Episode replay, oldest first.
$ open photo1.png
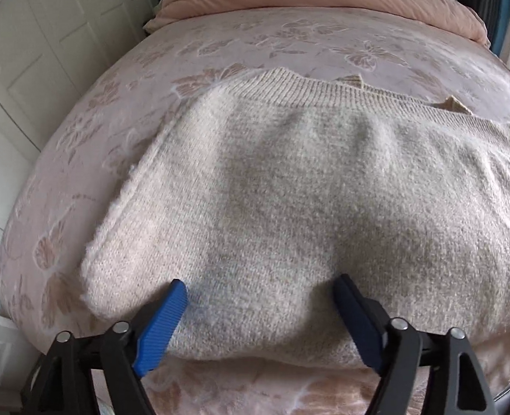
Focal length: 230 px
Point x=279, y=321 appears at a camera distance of 9.6 cm.
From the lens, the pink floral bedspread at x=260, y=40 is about 35.7 cm away.
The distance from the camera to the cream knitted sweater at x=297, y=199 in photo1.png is 12.8 cm.
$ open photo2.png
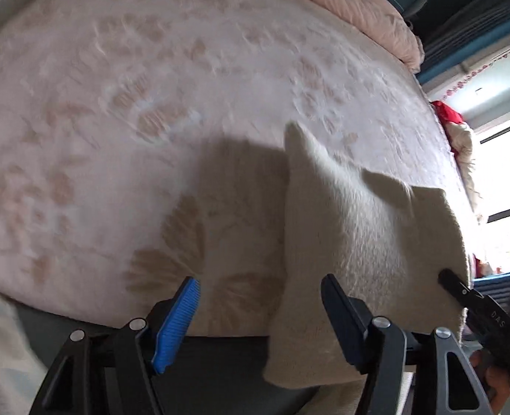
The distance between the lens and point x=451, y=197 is 61.6 cm.
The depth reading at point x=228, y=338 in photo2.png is 19.1 cm.
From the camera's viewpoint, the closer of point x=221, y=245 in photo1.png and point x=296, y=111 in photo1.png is point x=221, y=245 in photo1.png.
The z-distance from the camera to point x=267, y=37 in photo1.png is 36.8 cm.
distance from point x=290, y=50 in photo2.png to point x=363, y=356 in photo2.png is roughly 50.1 cm
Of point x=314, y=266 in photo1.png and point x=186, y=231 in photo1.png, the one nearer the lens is point x=314, y=266 in photo1.png.
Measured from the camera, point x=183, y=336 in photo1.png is 10.0 cm away.
